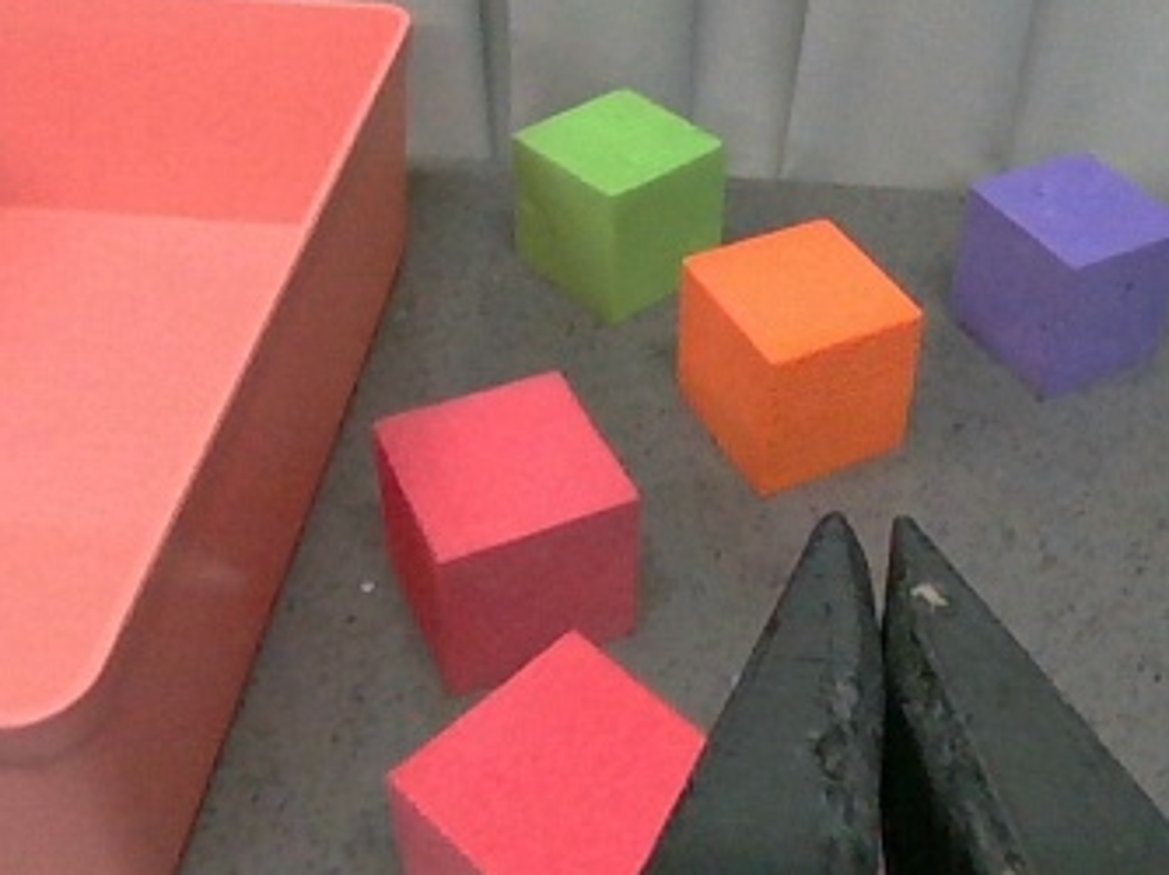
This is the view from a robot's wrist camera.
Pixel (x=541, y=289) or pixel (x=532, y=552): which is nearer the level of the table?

pixel (x=541, y=289)

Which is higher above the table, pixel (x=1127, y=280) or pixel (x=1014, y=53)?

pixel (x=1014, y=53)

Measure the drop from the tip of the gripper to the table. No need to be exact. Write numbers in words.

ten inches

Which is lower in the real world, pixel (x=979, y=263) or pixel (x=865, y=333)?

pixel (x=979, y=263)

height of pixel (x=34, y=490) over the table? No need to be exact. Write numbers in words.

zero inches

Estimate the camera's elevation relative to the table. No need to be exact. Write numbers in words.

thirteen inches

